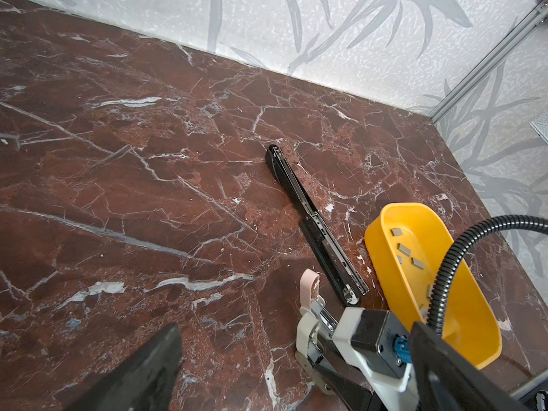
Input: What's the camera depth reading for the point at column 500, row 107?
Output: roughly 65.6 cm
Input: I need the actual distance from the point at column 533, row 302 to the point at column 272, row 59, not the on-screen one.
Output: roughly 85.2 cm
Input: The point at column 408, row 390 closer than the point at column 272, row 59?
Output: yes
Input: As seen in the photo, which lies farther from the camera: the point at column 540, row 266 or the point at column 275, row 159?
Output: the point at column 540, row 266
